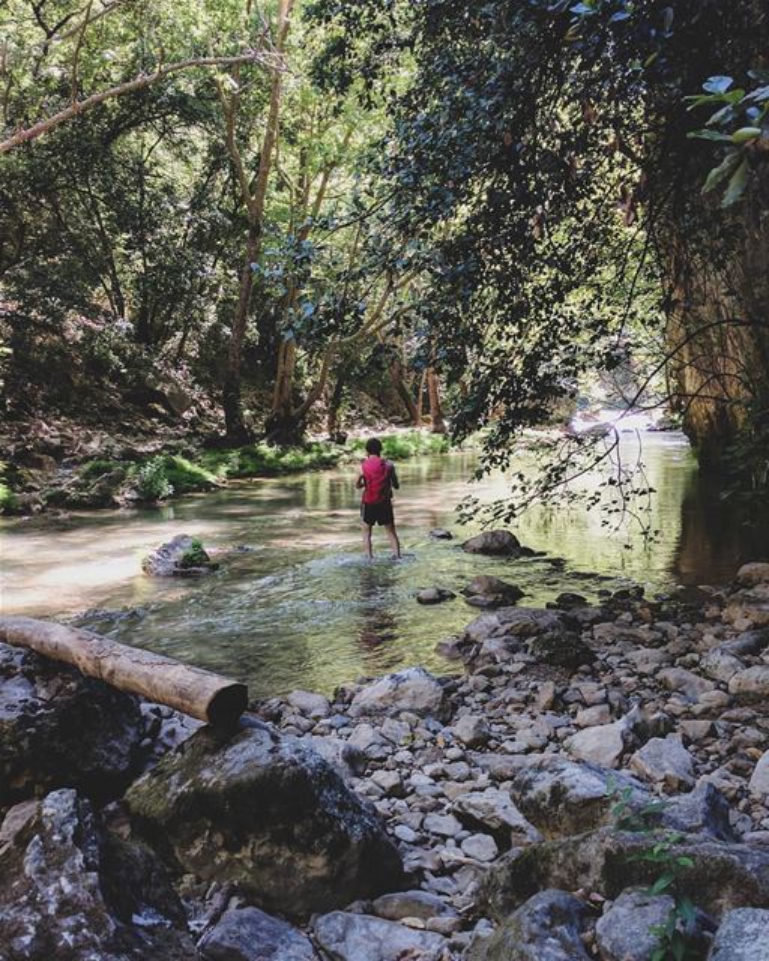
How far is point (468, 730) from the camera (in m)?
4.53
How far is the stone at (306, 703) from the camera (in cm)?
527.3
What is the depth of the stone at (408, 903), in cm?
282.0
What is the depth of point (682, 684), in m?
5.23
